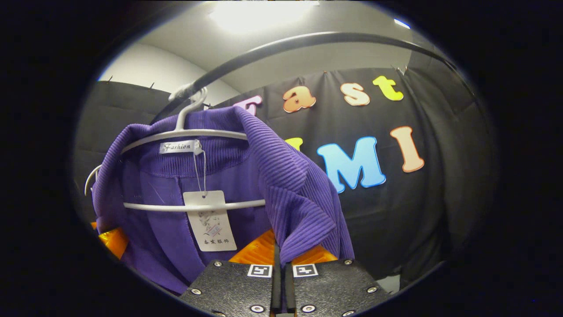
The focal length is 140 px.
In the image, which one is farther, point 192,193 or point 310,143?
point 310,143

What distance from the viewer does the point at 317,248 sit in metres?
0.09

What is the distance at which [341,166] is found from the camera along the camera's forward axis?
2.221 ft

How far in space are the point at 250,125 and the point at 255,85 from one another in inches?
123.46

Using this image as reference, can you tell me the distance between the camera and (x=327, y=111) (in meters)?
0.79

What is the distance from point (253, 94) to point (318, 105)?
0.55 metres

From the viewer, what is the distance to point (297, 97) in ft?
2.91

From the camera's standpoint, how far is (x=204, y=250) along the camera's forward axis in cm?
12.4

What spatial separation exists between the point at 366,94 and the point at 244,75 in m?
2.45

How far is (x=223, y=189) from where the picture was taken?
15.1 cm

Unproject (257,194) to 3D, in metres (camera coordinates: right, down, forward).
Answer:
(-0.029, 0.042, 0.157)

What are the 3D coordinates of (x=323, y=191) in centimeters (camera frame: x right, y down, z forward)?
(4.1, 3.3, 13.4)

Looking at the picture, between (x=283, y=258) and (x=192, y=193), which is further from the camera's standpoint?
(x=192, y=193)

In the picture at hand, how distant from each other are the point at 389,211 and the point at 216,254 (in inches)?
30.50

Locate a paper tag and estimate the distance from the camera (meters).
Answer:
(210, 220), 0.134 meters

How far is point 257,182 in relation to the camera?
0.16 meters

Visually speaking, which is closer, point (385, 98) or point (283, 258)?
point (283, 258)

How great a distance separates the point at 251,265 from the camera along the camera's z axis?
6.5 centimetres
